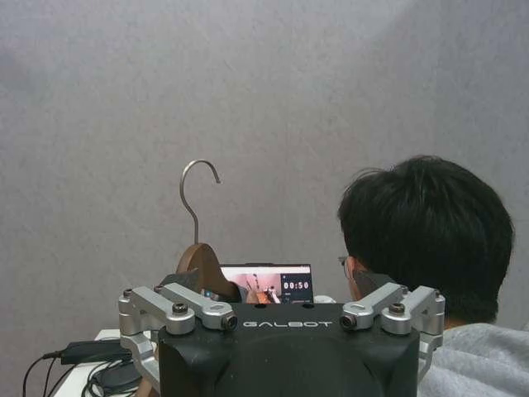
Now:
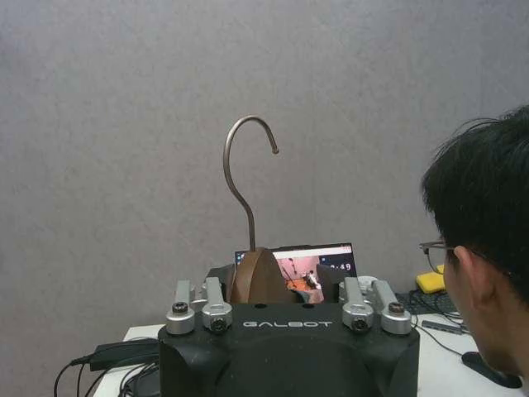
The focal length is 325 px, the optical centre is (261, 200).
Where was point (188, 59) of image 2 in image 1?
[179, 91]
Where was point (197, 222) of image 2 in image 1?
[174, 236]
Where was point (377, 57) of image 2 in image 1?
[345, 103]
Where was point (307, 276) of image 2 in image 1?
[268, 291]
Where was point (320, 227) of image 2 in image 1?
[286, 248]
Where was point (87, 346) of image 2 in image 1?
[58, 344]
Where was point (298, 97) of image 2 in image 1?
[274, 132]
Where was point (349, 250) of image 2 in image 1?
[307, 270]
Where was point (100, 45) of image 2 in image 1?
[102, 73]
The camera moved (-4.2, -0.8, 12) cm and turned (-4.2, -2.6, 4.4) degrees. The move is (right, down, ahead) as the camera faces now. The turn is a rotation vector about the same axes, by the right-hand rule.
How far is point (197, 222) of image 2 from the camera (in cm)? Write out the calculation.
Same point in image 1: (174, 236)
Lens distortion: small
With the camera's turn undone = (174, 236) rotated by (4.2, 2.6, -4.4) degrees = (192, 218)
Shift in x = 192 - 197 = -5 px, too small to triangulate
Depth by eye ≈ 104.0 cm
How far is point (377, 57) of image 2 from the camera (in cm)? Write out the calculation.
Same point in image 1: (345, 103)
Lens distortion: small
With the camera's turn undone = (345, 103) rotated by (4.2, 2.6, -4.4) degrees = (354, 68)
Shift in x = 354 - 377 = -23 px
Pixels from centre = 354 - 261 = 93 px
Depth = (focal length · move right - pixels from centre · move ahead) / shift = (325 · (-4.2) - 93 · 12) / (-23) = (-1365 - 1116) / (-23) = -2481 / (-23) = 107.9 cm
